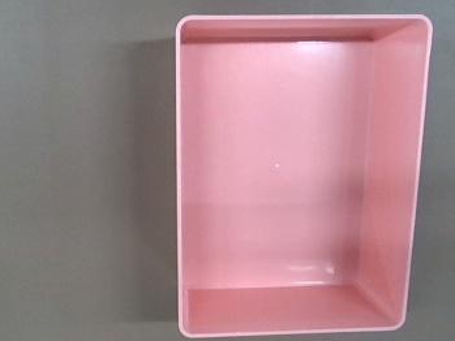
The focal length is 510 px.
<question>Tell me the width of the pink bin in the real world. [meters] Digits only.</question>
<answer>0.26</answer>
